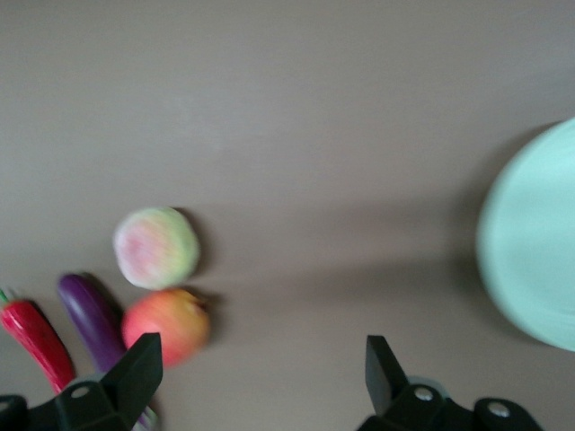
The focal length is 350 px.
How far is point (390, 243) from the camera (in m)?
0.351
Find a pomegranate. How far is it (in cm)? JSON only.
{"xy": [166, 325], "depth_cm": 33.0}
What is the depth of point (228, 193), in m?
0.362
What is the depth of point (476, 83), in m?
0.320
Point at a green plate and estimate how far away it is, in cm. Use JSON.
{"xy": [535, 243], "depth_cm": 32.6}
